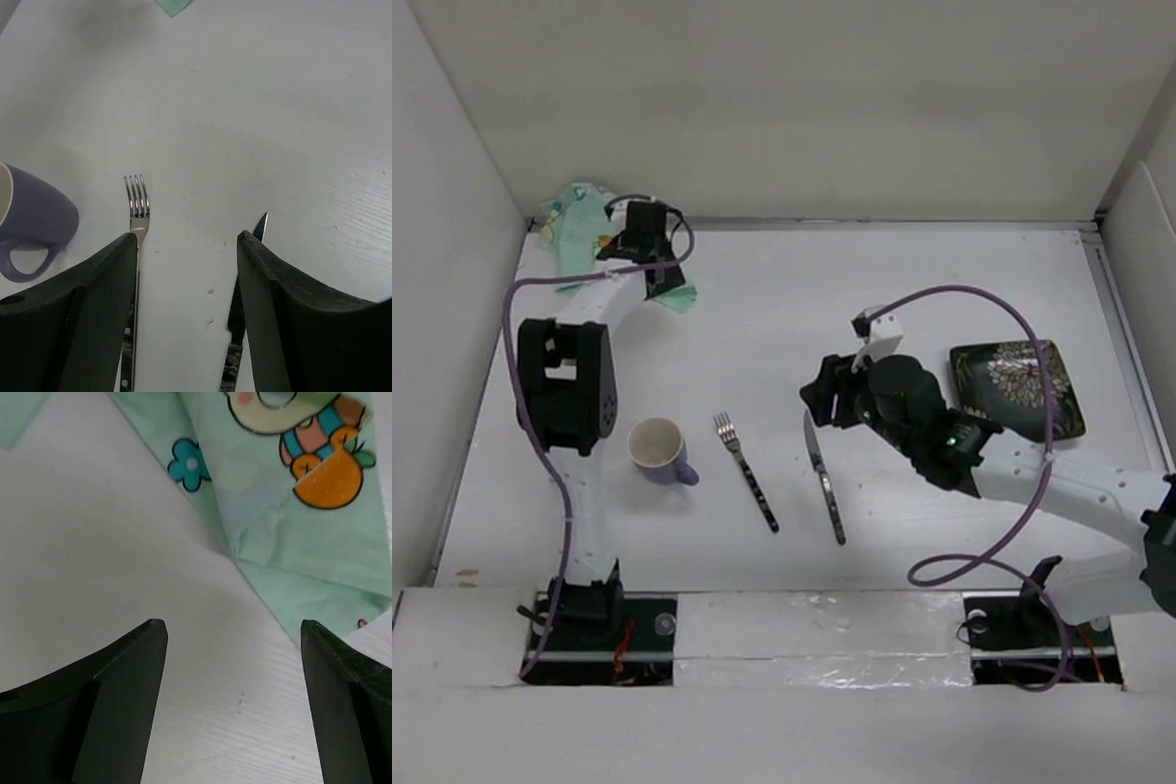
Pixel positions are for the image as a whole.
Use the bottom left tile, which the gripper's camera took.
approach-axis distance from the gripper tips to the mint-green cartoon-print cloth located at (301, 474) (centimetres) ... 7
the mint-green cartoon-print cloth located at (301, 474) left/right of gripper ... right
